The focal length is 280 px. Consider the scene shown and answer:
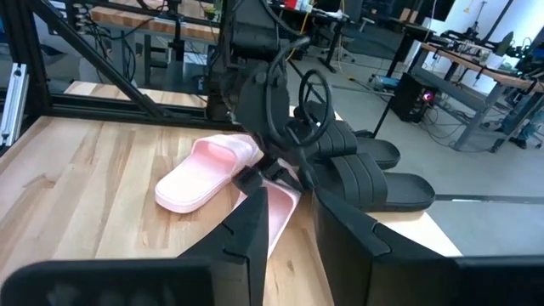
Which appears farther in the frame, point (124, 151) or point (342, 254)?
point (124, 151)

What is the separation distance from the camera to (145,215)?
42.0 cm

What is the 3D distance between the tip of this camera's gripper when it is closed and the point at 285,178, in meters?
0.29

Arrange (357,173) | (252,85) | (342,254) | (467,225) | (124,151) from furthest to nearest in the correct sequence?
(467,225)
(124,151)
(357,173)
(252,85)
(342,254)

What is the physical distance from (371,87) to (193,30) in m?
3.43

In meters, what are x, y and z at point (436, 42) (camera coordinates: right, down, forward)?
(2.122, -1.393, 3.508)

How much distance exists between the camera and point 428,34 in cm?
351.6

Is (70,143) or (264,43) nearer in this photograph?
(264,43)

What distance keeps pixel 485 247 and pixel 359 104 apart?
2.14m

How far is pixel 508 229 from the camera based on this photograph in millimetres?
2023

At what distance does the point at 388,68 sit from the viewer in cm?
489.2

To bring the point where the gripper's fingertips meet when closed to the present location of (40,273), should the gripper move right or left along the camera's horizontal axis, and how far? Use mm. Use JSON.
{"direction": "left", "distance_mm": 39}

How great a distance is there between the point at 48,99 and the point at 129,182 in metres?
0.28

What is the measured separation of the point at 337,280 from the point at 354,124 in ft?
10.22

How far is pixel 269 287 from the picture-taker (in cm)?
36.9

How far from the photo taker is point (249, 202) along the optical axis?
90 millimetres

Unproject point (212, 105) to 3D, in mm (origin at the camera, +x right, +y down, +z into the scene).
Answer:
(-133, -105, 642)

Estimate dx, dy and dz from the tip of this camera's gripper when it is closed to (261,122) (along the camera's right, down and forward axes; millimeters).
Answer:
(-21, -52, 218)

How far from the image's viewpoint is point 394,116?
3471 mm

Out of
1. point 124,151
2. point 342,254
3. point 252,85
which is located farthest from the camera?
point 124,151

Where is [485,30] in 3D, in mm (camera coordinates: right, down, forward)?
(2722, -1527, 3466)

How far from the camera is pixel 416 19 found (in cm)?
369.3

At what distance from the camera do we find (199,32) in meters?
1.47

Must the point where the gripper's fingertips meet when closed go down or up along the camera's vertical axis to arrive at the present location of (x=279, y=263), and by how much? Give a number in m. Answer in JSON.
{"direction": "down", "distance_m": 0.145}

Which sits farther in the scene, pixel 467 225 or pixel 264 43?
pixel 467 225

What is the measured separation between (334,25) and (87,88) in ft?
15.40

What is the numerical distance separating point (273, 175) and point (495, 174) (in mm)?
3191
